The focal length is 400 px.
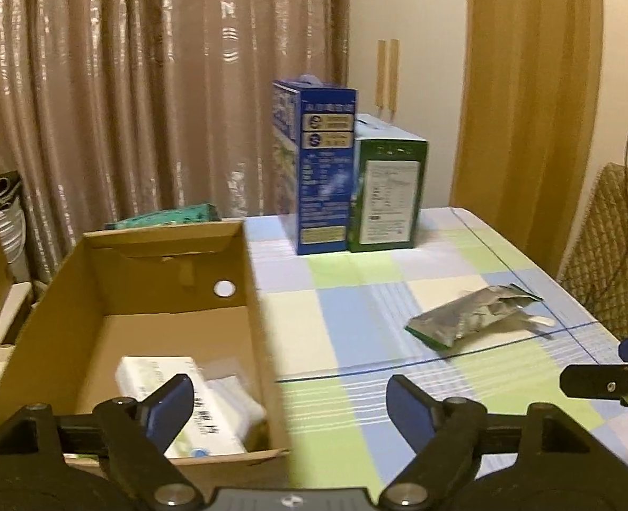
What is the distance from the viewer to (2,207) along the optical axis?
106.8 cm

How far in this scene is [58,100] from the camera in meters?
1.21

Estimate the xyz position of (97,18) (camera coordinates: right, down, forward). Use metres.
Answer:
(-0.771, -0.892, 1.097)

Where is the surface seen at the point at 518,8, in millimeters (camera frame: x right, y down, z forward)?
(481, -583, 698)

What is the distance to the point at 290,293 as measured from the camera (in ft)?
1.87

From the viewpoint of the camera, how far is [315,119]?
1.859 ft

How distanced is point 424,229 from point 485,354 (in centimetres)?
37.2

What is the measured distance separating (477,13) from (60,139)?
4.808 feet

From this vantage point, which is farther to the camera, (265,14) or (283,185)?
(265,14)

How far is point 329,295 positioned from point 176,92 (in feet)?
3.78

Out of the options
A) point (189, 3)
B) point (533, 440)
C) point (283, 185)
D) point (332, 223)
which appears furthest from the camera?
point (189, 3)

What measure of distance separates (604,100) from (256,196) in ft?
4.39

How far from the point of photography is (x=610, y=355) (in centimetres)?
45.1

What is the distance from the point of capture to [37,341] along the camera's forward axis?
288mm

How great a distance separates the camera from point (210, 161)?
5.061 ft

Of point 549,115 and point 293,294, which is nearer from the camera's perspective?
point 293,294

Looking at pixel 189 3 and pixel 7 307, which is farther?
pixel 189 3

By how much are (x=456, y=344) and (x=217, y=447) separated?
0.34 metres

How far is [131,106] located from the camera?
1.29 m

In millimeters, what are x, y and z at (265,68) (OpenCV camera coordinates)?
(-176, -720, 1393)

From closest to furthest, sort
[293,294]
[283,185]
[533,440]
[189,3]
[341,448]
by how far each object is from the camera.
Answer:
[533,440], [341,448], [293,294], [283,185], [189,3]

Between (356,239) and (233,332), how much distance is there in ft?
0.94

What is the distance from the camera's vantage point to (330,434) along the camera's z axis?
357mm
